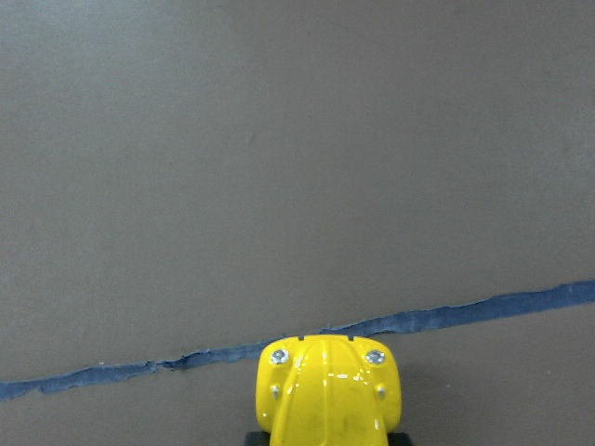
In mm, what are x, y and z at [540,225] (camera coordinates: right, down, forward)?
(112, 0, 200)

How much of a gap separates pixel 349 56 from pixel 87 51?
15.7cm

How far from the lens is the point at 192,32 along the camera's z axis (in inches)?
10.05

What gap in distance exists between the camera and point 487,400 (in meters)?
0.181

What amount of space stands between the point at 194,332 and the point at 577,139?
206mm

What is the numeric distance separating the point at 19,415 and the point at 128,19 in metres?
0.225

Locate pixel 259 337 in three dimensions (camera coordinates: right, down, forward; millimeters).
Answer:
(-18, 52, 199)

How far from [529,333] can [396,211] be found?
78 millimetres

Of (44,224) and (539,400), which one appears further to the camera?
(44,224)

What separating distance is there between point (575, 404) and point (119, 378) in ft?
0.651

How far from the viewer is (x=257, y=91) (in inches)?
9.37

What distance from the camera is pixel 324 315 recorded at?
0.651ft

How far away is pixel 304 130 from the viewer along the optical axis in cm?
22.8

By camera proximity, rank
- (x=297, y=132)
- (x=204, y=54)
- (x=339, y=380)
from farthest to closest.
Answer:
(x=204, y=54) > (x=297, y=132) > (x=339, y=380)

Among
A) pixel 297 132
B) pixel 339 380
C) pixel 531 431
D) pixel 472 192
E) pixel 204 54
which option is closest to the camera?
pixel 339 380

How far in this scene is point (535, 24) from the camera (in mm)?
231

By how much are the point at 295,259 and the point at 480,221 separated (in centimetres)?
8.9

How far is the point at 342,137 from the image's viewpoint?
22.4 cm

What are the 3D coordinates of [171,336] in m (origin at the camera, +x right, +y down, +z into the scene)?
(-0.059, 0.052, 0.203)

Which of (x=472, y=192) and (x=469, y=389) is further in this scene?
(x=472, y=192)

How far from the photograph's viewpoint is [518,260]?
19.6 centimetres

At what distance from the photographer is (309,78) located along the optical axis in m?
0.237

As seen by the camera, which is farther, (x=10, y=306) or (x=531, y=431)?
(x=10, y=306)
